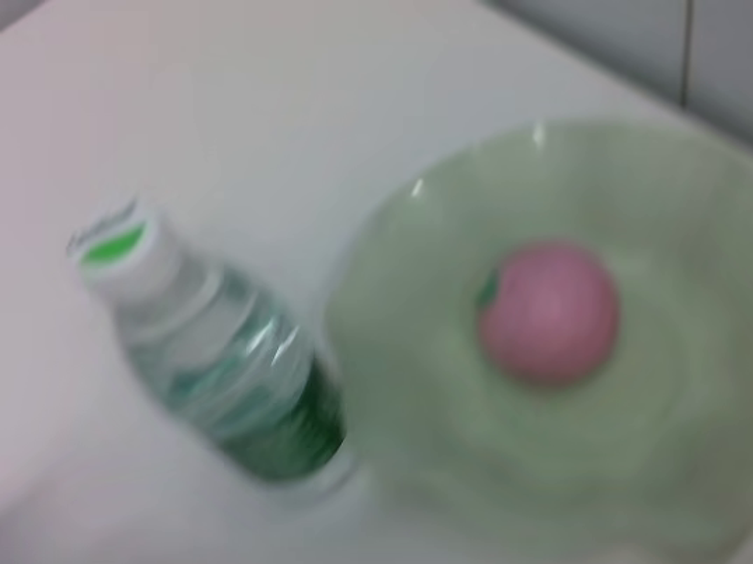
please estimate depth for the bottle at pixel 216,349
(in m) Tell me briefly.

Seen from the camera, the bottle at pixel 216,349 lies at a depth of 0.291 meters.

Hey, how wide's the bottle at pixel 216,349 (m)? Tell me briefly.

The width of the bottle at pixel 216,349 is 0.054 meters.

